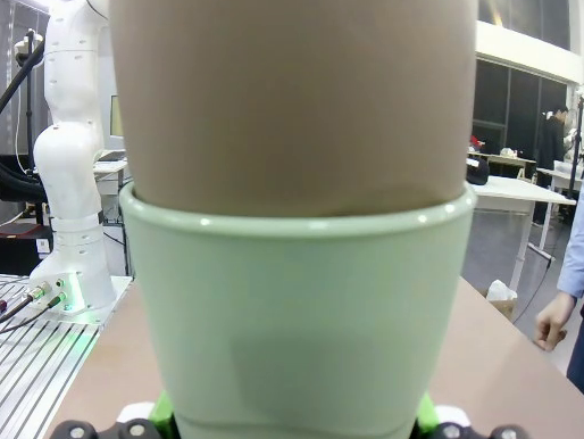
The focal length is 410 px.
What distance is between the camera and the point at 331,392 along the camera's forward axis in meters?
0.071

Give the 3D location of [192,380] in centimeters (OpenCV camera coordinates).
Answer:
(-2.0, 3.3, 7.7)

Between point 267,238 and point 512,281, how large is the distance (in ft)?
8.672

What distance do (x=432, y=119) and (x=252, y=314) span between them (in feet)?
0.143

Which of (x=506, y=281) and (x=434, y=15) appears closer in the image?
(x=434, y=15)

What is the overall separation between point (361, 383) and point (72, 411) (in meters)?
0.385

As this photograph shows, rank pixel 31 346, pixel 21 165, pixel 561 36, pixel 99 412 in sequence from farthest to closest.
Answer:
pixel 561 36
pixel 21 165
pixel 31 346
pixel 99 412

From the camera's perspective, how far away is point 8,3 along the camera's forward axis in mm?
3510

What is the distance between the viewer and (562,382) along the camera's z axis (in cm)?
40.7

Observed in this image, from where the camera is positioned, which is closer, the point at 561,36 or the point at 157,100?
the point at 157,100

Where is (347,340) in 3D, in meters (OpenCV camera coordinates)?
(0.010, 0.021, 0.068)

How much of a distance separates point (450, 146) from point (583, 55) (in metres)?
7.962

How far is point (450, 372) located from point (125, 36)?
49.2 centimetres

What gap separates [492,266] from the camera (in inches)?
126.99

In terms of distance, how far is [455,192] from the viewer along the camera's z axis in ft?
0.235

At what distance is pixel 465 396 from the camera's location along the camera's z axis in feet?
1.311

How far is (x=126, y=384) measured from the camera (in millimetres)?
387

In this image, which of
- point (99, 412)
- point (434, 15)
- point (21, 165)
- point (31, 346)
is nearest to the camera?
point (434, 15)

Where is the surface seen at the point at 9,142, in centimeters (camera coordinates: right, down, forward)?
(-353.8, -102.3, 420.6)

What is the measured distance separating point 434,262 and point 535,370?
1.667ft

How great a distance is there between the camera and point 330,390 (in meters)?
0.071

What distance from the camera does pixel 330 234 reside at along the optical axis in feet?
0.200

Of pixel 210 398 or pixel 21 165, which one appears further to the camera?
pixel 21 165
